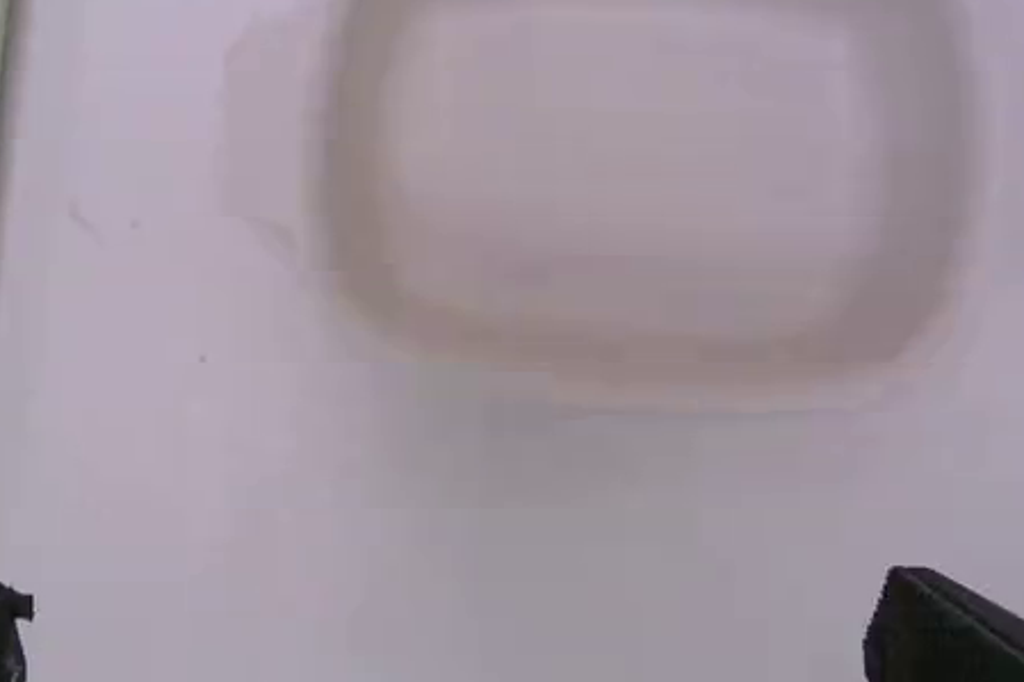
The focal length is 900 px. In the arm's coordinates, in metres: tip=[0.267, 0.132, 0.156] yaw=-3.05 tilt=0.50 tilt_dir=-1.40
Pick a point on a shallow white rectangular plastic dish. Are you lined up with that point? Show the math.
Shallow white rectangular plastic dish: pixel (646, 140)
Going straight down, the gripper lands at: (481, 438)
Gap right in the image ≈ 0.054 m
Gap up in the image ≈ 0.095 m
Image right, in the arm's axes = (cos(yaw), sin(yaw)) = (cos(-3.05), sin(-3.05)) = (-0.996, -0.091)
Image up, in the arm's axes = (-sin(yaw), cos(yaw)) = (0.091, -0.996)
Move = gap right · image right + gap up · image up = 0.054 · (-0.996, -0.091) + 0.095 · (0.091, -0.996) = (-0.045, -0.100) m
New position = tip + move = (0.267, 0.132) + (-0.045, -0.100) = (0.222, 0.032) m
Length of the move = √((-0.045)² + (-0.100)²) = 0.110 m
Lined up (within 0.02 m)? 0.110 ≥ 0.02, so no
